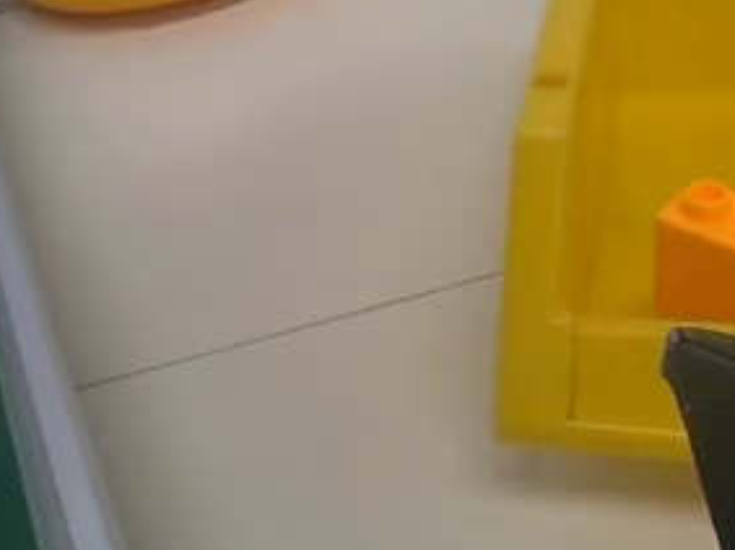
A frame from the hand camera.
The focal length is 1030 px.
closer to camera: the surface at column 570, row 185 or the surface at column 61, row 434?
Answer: The surface at column 61, row 434.
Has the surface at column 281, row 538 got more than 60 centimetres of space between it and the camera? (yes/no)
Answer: No.
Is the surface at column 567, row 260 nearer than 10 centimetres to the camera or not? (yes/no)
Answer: No.
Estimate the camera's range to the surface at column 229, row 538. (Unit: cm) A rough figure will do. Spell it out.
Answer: Twenty-five centimetres.
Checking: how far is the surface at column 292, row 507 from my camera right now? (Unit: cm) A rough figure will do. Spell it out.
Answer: Twenty-six centimetres.
